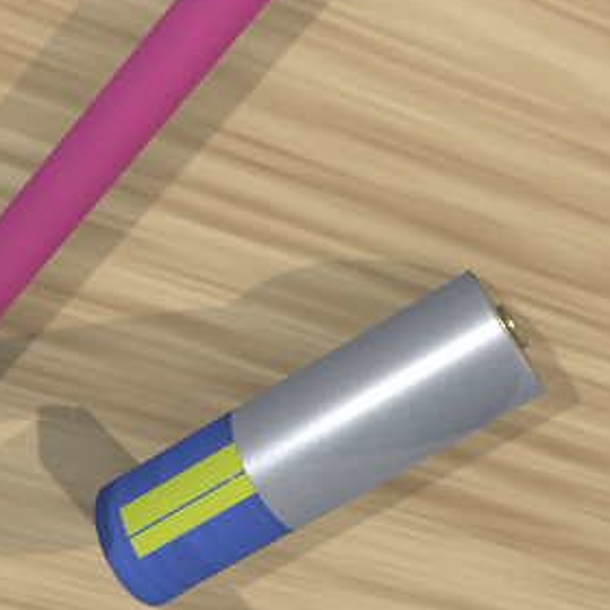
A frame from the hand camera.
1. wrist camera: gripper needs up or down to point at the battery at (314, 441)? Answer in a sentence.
For the fingers to point right at the battery at (314, 441), the wrist-cam view says move down.
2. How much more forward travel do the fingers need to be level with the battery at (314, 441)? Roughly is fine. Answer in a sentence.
The gripper's remaining advance to be level with the battery at (314, 441) is 1 centimeter.
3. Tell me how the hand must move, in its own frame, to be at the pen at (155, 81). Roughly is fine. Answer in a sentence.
Expressed in the hand's own frame, the displacement to the pen at (155, 81) is 2 centimeters left, 4 centimeters up and 2 centimeters forward.
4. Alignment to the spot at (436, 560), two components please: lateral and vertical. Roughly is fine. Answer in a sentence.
To center the spot at (436, 560) on the tool axis, the gripper moves 3 centimeters right and 6 centimeters down.
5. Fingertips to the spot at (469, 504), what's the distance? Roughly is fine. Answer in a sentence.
The spot at (469, 504) sits 6 centimeters from the gripper's fingertips.
